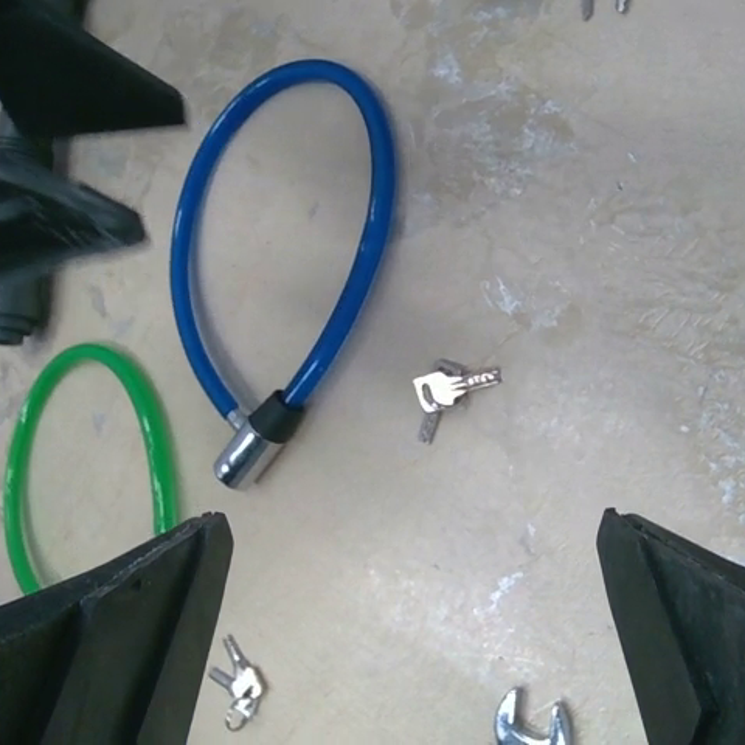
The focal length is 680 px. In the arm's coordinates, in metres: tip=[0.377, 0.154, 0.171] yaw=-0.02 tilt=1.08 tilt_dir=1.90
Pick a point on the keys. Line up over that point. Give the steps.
Keys: pixel (246, 683)
Going straight down, the gripper lands at: (623, 496)
Error right in the image ≈ -0.218 m
Error up in the image ≈ -0.105 m
Image right, in the arm's axes = (cos(yaw), sin(yaw)) = (cos(-0.02), sin(-0.02)) = (1.000, -0.020)
Image up, in the arm's axes = (-sin(yaw), cos(yaw)) = (0.020, 1.000)
Move = error right × image right + error up × image up = -0.218 × (1.000, -0.020) + (-0.105) × (0.020, 1.000) = (-0.220, -0.101) m
Target = tip + move = (0.377, 0.154) + (-0.220, -0.101) = (0.157, 0.053) m
Length of the move = √((-0.220)² + (-0.101)²) = 0.242 m
Already lined up (within 0.02 m)? 0.242 ≥ 0.02, so no
